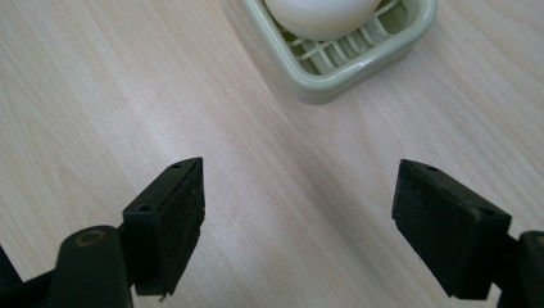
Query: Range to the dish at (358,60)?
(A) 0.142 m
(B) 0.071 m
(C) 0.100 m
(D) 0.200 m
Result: (A)
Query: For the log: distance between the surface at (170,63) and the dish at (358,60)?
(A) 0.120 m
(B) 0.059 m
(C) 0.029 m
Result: (A)
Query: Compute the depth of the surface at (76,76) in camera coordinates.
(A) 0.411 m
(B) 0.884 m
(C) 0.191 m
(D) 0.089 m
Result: (C)
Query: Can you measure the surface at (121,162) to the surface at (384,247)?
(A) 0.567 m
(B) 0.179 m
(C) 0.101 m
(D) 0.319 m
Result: (B)
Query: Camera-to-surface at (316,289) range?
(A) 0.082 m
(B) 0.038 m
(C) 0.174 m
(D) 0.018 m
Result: (C)
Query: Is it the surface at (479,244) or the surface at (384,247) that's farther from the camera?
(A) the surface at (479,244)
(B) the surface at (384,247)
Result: (B)
